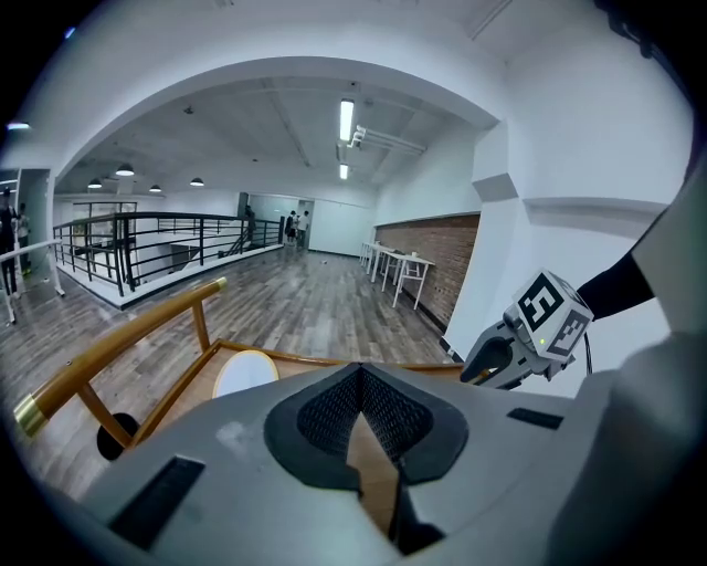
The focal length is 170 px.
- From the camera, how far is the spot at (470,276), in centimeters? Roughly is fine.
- 138 cm
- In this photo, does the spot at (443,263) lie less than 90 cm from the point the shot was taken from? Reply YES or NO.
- NO
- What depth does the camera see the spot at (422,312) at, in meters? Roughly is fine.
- 2.43 m
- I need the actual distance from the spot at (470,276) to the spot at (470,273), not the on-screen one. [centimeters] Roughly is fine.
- 3 cm
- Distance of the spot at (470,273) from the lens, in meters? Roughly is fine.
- 1.39 m
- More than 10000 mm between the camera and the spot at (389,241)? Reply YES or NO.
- NO
